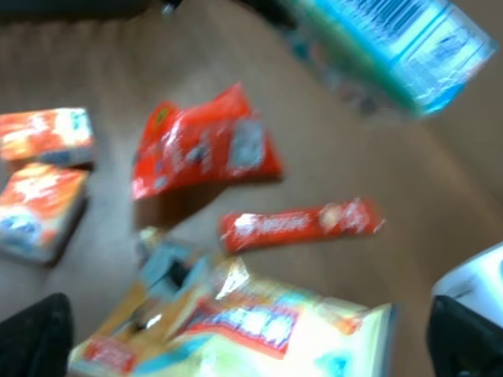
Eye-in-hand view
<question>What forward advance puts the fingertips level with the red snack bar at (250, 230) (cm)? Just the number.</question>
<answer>22.2</answer>
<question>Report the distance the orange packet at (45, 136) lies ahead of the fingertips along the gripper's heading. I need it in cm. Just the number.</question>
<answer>24.8</answer>
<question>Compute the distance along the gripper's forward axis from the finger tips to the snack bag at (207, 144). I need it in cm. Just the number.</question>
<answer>25.0</answer>
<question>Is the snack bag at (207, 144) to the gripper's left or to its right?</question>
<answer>left</answer>
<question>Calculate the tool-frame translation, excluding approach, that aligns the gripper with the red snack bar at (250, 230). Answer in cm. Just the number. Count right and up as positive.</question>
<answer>-0.2, -12.2</answer>
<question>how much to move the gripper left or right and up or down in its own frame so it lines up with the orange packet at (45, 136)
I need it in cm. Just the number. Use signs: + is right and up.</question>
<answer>-18.0, -4.3</answer>
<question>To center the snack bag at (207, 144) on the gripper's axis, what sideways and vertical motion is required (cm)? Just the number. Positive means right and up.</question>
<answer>-3.9, -5.2</answer>
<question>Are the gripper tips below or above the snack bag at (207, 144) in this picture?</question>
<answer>below</answer>
